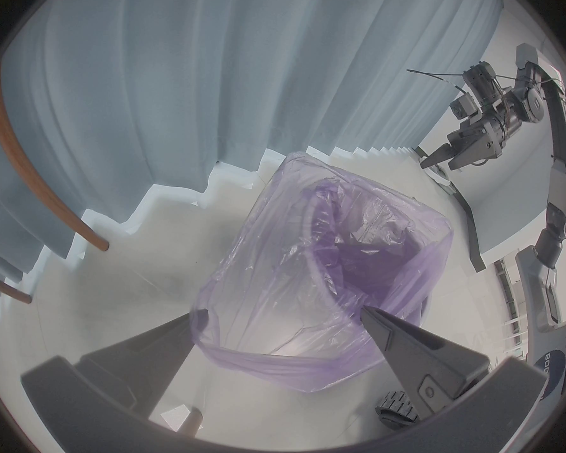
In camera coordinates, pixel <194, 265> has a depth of 33.4cm.
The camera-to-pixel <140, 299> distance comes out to 25.6cm.
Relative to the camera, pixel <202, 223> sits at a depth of 39.3cm.
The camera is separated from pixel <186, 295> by 29.7cm.
